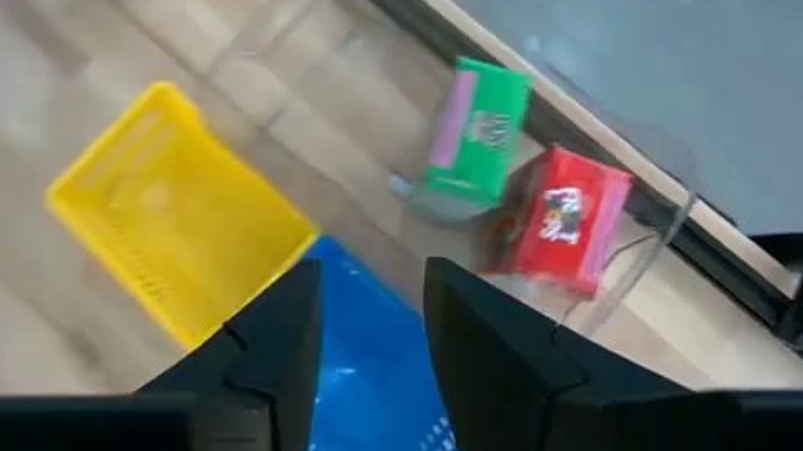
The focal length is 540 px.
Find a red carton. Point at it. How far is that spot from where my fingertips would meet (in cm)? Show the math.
Where the fingertips would meet: pixel (383, 290), depth ≈ 10.9 cm
Red carton: pixel (566, 191), depth ≈ 27.2 cm
Ahead = object depth − fingertip depth = 27.2 − 10.9 = 16.3 cm
Right of the fingertips ≈ 10.8 cm
Down from the fingertips ≈ -2.2 cm
Total distance = √(ahead² + right² + down²) = √(16.3² + 10.8² + (-2.2)²) = 19.7 cm
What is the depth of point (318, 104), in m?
0.418
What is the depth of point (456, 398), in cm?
8.6
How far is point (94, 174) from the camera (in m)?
0.372
